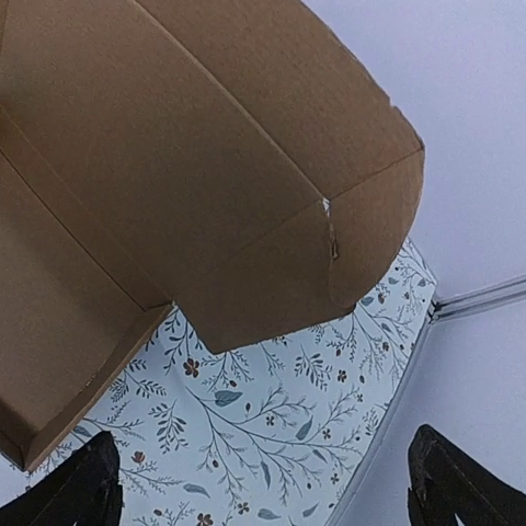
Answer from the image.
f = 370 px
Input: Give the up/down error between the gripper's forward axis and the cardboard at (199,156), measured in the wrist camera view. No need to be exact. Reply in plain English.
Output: Target offset 58 mm up.
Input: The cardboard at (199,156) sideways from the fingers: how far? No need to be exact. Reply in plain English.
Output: Estimate: 31 mm left.
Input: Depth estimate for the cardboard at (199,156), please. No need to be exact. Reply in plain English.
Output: Its depth is about 187 mm.
